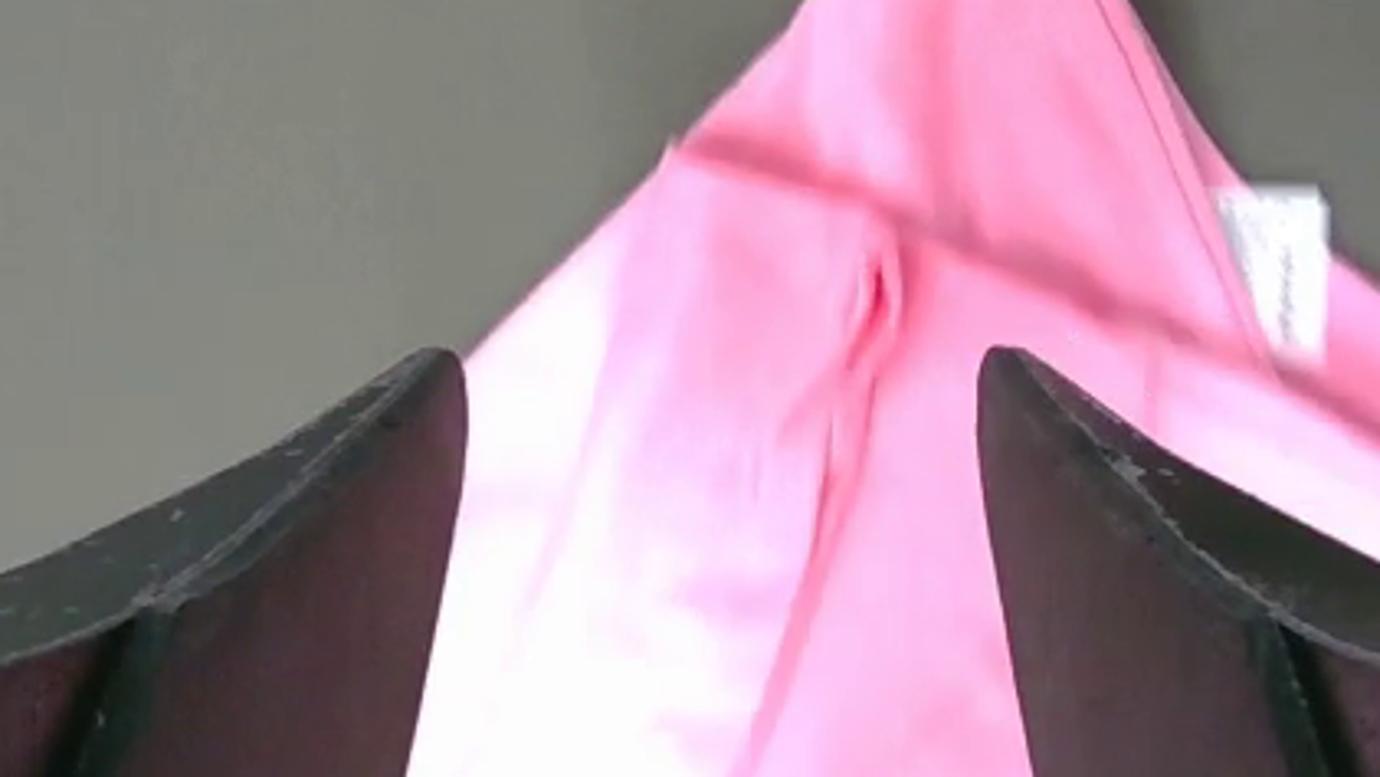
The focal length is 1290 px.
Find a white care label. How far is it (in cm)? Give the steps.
Location: (1280, 227)
Endpoints: (1273, 185), (1273, 345)
Size in pixels = 345 - 185 = 160 px
True size ≈ 2.9 cm
Depth = focal length * true size / size in pixels = 1290 * 2.9 / 160 = 23.4 cm
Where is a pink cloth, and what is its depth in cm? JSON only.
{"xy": [719, 745], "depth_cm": 26.6}
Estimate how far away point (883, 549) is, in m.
0.251
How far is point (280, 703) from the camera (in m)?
0.089
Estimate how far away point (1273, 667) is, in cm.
6.9
